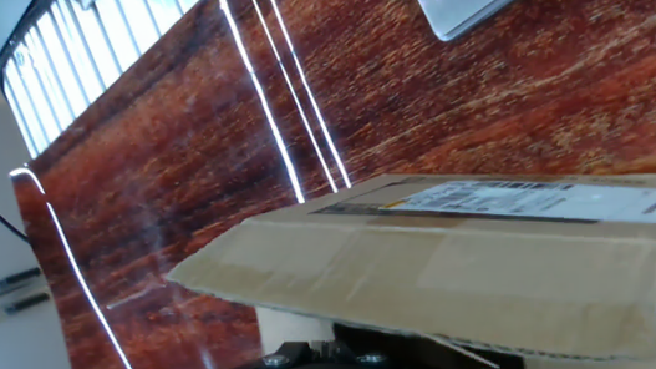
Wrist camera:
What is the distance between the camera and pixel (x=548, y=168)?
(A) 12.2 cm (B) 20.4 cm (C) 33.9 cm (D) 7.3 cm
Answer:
(C)
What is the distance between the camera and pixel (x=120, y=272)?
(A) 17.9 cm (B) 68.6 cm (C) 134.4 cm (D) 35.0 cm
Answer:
(B)
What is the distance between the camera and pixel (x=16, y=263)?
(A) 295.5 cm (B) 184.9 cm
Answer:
(B)
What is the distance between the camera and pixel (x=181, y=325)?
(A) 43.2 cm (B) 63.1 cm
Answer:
(B)
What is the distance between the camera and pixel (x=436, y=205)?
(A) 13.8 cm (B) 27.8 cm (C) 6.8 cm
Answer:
(B)
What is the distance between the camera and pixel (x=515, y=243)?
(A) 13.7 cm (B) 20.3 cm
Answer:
(B)
